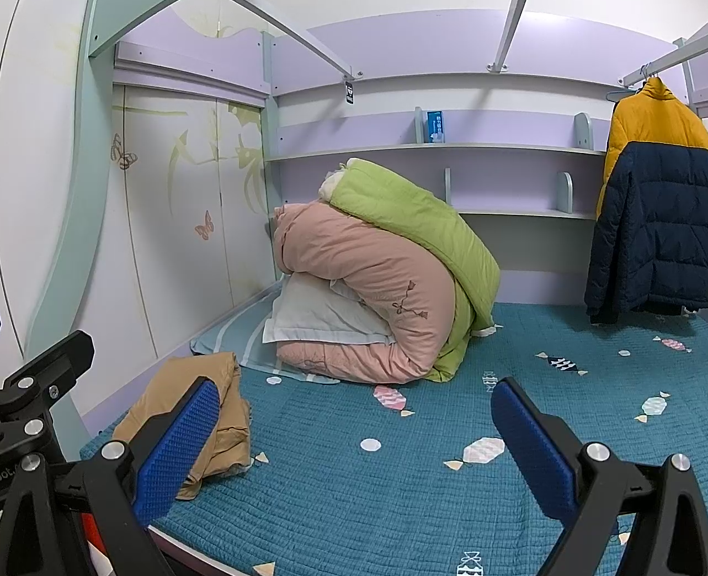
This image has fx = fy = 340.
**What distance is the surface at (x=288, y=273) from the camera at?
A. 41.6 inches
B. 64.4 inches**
A.

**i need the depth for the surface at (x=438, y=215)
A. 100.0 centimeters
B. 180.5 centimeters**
A.

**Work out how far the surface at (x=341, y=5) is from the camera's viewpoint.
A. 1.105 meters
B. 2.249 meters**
A.

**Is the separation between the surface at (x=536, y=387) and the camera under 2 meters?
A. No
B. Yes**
B.

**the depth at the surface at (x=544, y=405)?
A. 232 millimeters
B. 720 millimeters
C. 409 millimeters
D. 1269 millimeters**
B.

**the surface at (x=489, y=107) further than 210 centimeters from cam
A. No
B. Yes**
A.

